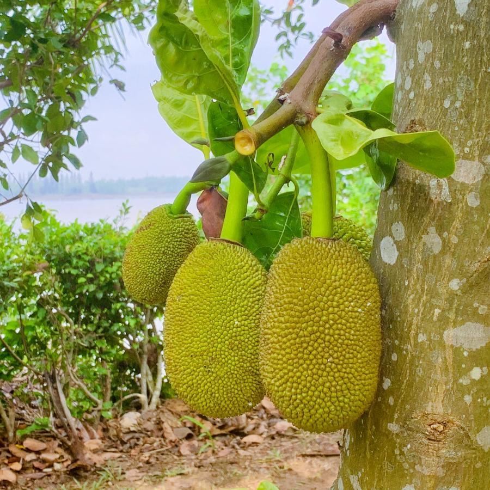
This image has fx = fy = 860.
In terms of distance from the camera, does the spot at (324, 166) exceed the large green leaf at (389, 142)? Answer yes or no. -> Yes
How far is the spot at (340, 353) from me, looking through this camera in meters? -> It's about 1.15 metres away.
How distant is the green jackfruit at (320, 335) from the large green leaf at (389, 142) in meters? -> Approximately 0.28 metres.
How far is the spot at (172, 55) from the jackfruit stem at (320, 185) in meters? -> Looks like 0.29 metres.
